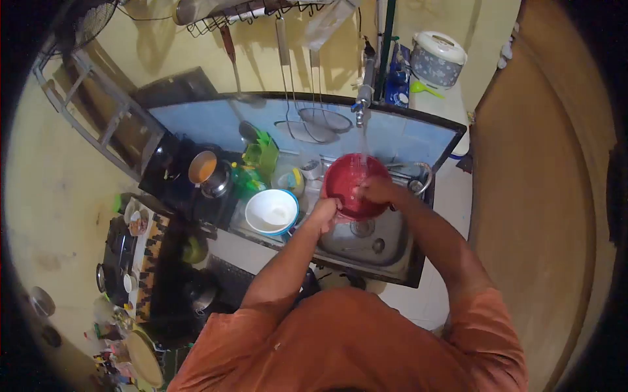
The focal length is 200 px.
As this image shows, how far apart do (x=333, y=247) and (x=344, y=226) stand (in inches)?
3.98

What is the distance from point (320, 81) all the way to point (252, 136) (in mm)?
367

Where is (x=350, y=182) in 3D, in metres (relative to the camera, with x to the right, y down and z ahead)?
(0.107, -0.038, 0.603)

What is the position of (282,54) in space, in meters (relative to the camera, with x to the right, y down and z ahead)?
(-0.080, -0.355, 0.417)

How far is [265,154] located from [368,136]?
413mm

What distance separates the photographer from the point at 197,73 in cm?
60.8

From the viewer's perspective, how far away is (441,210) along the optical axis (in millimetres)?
1256

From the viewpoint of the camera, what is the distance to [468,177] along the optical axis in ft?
4.430

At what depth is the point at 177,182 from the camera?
41.11 inches

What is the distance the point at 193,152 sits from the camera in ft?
3.394

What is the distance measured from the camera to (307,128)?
58.7 centimetres

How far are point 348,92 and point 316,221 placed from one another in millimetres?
423

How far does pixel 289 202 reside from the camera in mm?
728

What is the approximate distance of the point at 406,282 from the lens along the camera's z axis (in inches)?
23.79

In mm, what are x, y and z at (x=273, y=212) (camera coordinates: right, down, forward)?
(-146, 62, 714)

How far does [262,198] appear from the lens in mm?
709

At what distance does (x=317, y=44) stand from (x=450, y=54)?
0.656m

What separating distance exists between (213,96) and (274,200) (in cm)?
53.9
